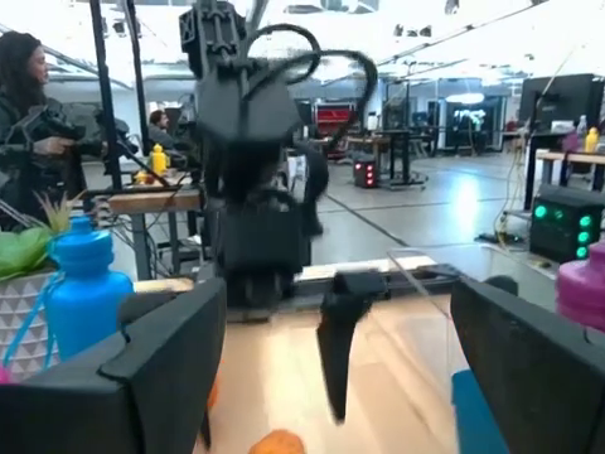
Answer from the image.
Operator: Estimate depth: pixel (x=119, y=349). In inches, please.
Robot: 2.6 in.
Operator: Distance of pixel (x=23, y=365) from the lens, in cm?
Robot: 44.8 cm.
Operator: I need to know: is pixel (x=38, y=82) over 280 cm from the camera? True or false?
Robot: False.
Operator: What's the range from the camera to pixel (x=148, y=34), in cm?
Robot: 484.6 cm.
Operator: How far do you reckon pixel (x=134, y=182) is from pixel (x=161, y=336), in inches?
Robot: 91.2 in.
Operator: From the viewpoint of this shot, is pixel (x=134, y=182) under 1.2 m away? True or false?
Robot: False.
